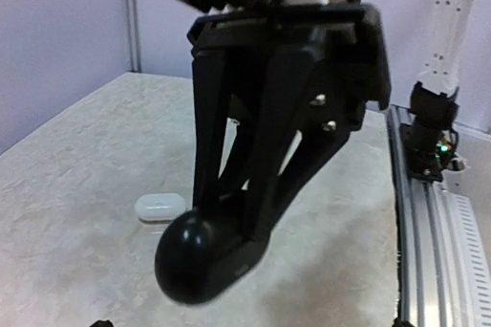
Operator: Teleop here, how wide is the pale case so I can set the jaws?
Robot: approx. 3.9 centimeters
